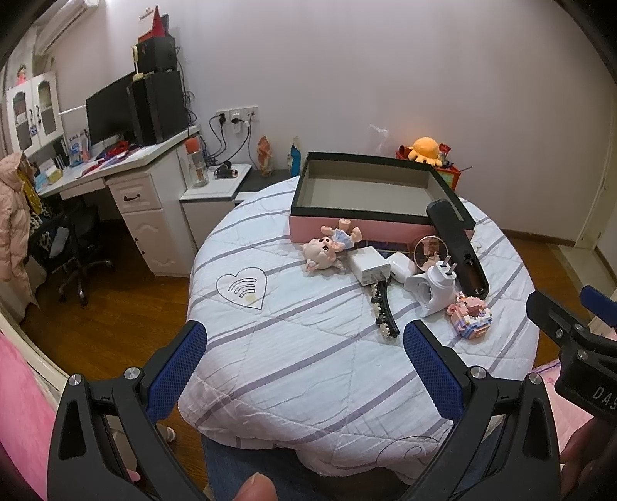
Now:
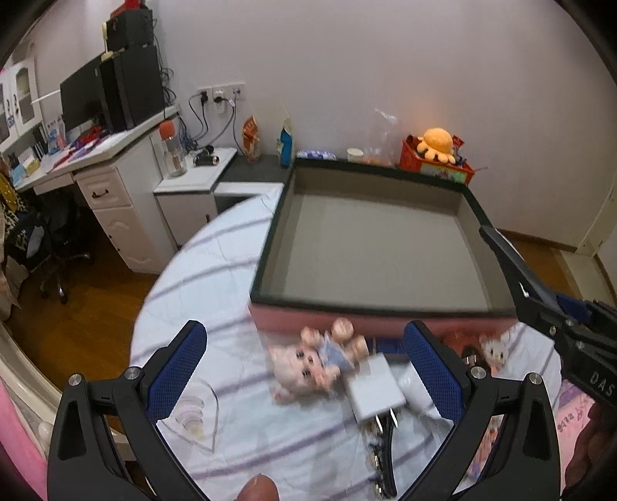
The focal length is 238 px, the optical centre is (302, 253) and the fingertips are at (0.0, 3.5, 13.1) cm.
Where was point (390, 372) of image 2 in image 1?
[379, 254]
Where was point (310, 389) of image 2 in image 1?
[328, 261]
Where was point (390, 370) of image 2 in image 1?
[378, 252]
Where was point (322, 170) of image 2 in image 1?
[329, 161]
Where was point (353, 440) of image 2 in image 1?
[360, 297]
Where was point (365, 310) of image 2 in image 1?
[361, 212]
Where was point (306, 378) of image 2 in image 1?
[325, 250]
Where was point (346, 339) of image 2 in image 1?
[348, 228]
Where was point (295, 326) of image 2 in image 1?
[317, 227]
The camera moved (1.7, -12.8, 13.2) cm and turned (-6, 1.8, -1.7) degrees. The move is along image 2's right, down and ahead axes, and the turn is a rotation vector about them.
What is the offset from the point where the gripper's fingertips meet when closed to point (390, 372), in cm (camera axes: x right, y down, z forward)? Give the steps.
In image 1: (379, 254)
Lens distortion: too large to triangulate
Estimated depth: about 17.1 cm
Right of the camera: about 7.3 cm
Down from the camera: about 9.9 cm
From the fingertips = (right, down, depth) - fingertips = (7.3, 9.9, 17.1) - (0.0, 3.5, 13.1) = (7.3, 6.4, 4.0) cm
Between the fingers? no
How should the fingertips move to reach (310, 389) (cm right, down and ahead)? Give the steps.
In image 1: (328, 261)
Lens distortion: too large to triangulate
Estimated depth: about 16.4 cm
Right of the camera: about 0.6 cm
Down from the camera: about 10.6 cm
From the fingertips = (right, down, depth) - fingertips = (0.6, 10.6, 16.4) - (0.0, 3.5, 13.1) = (0.6, 7.1, 3.3) cm
Between the fingers? no
